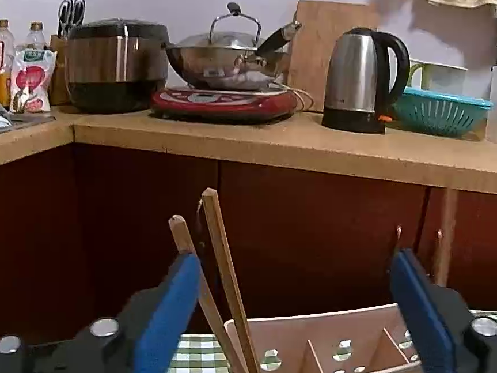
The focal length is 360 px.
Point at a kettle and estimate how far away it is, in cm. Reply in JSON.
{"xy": [359, 95], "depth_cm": 75.2}
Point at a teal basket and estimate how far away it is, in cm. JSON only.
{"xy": [426, 111], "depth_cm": 82.5}
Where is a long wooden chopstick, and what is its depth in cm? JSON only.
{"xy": [179, 228], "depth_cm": 13.3}
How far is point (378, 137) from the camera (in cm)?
74.0
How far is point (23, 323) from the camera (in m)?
0.503
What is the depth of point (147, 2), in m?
1.134
